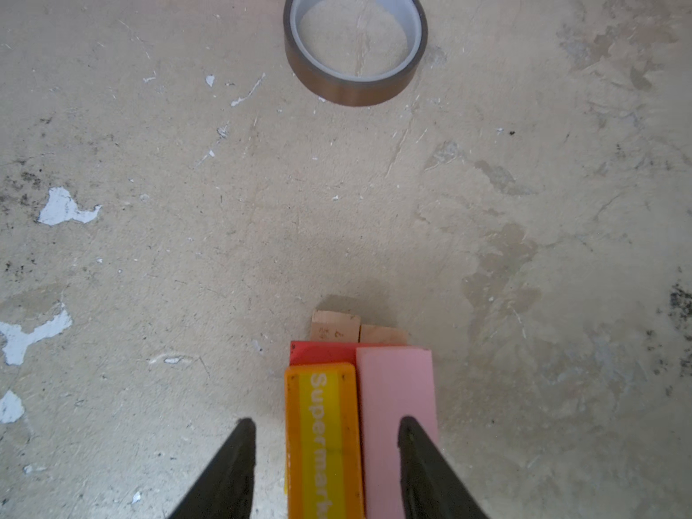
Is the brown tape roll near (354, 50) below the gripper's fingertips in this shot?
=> no
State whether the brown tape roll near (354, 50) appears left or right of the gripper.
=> right
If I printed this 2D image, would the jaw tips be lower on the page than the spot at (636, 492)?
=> no
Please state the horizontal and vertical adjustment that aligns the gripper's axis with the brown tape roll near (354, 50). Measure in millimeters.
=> right by 23, up by 117
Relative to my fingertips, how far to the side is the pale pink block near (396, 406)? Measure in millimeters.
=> right by 29
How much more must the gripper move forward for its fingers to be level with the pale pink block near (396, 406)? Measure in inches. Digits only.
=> 0.8
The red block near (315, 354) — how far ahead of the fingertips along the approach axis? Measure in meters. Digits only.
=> 0.042
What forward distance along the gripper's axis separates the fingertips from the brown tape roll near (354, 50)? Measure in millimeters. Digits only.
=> 180
